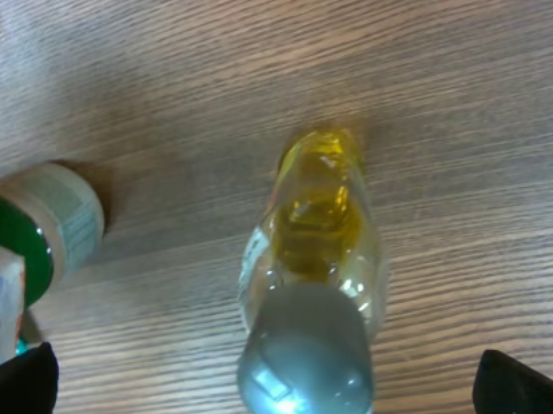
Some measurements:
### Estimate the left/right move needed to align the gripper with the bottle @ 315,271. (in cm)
1.3 right

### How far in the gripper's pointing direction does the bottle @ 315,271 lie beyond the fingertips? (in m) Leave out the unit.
0.026

